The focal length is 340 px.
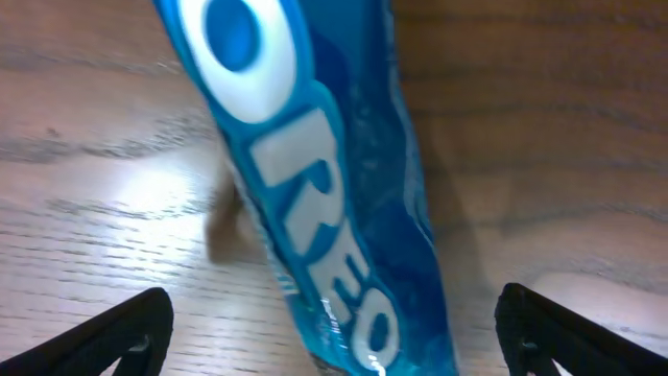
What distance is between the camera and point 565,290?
0.118m

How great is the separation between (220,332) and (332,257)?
81 millimetres

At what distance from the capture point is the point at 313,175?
61mm

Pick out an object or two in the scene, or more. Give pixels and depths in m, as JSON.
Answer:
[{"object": "blue Oreo packet", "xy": [312, 188], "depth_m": 0.061}]

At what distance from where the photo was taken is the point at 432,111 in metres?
0.097

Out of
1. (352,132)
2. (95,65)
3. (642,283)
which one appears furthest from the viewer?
(642,283)

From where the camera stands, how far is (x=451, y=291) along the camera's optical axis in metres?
0.118

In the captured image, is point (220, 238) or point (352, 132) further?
point (220, 238)

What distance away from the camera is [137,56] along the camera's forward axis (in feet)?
0.302

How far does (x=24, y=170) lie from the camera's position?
10.3 cm

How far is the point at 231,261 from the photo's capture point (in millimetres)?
114

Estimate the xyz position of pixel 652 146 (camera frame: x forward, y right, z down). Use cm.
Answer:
(10.1, 9.7, -1.2)

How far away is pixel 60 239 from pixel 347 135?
10.8cm

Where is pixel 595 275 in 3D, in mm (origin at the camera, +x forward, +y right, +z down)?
(116, 91, 31)

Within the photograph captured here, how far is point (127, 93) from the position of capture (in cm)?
9.5

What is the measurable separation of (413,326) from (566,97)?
0.078m

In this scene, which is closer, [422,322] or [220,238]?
[422,322]

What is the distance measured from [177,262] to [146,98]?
0.054m
